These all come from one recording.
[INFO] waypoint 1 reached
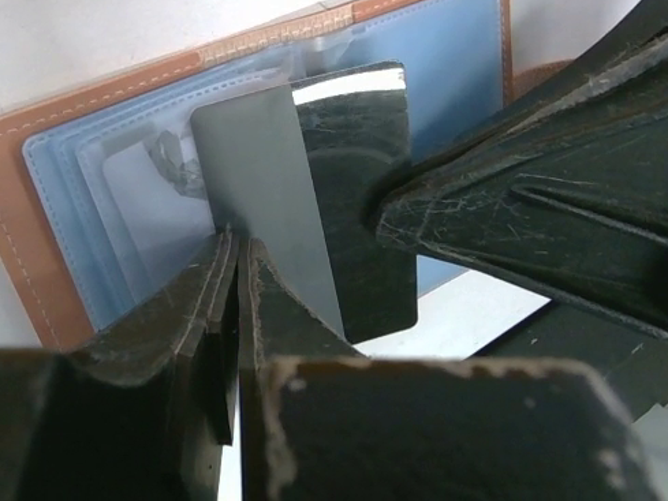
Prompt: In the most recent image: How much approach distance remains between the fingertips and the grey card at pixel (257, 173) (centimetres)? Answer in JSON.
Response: {"result_cm": 1.3}

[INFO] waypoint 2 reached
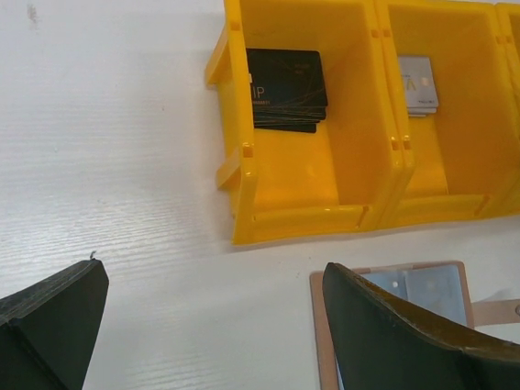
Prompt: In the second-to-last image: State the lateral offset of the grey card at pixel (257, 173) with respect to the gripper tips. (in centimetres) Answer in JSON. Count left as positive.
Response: {"left_cm": -0.5}

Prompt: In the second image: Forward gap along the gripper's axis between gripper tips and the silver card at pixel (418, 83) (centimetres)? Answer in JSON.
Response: {"result_cm": 26.6}

